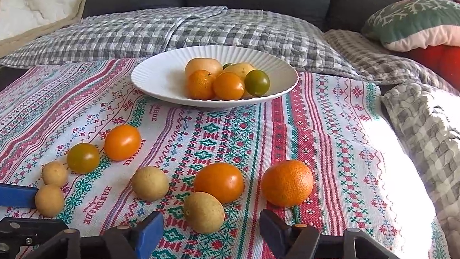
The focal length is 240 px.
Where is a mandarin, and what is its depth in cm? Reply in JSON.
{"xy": [287, 183], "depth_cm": 15.8}
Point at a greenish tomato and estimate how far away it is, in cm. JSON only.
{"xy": [83, 157], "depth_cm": 19.3}
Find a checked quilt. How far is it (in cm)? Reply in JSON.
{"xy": [180, 27], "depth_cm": 44.0}
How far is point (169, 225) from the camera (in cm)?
16.3
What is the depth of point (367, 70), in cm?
34.0
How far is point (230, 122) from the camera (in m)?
0.24
